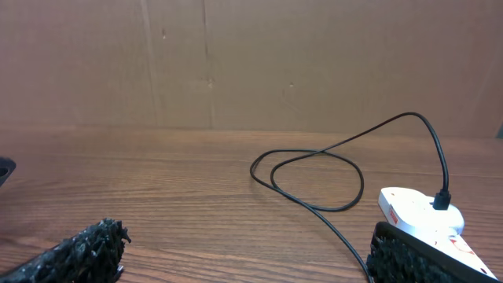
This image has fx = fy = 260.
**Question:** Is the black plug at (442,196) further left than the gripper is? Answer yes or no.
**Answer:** no

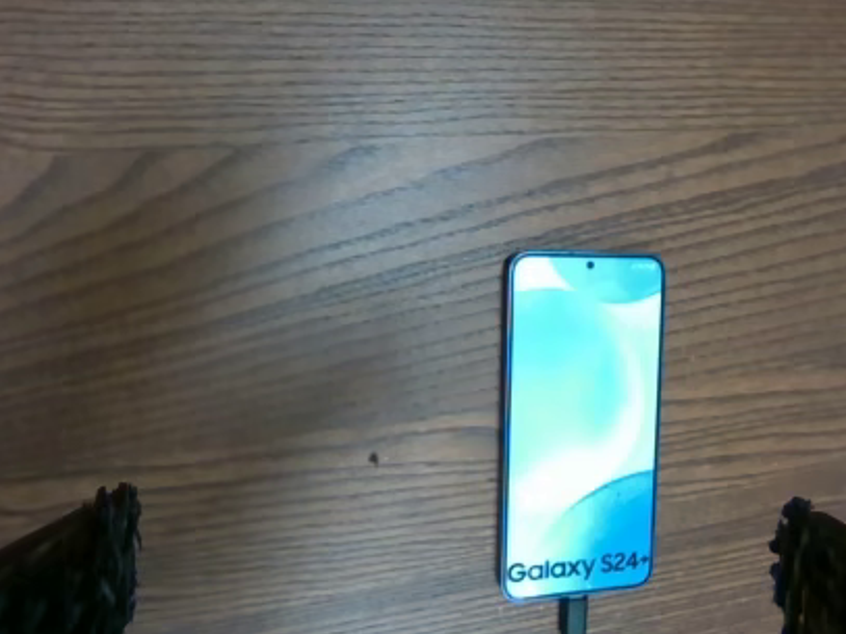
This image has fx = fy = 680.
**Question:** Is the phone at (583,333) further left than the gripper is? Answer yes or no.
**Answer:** no

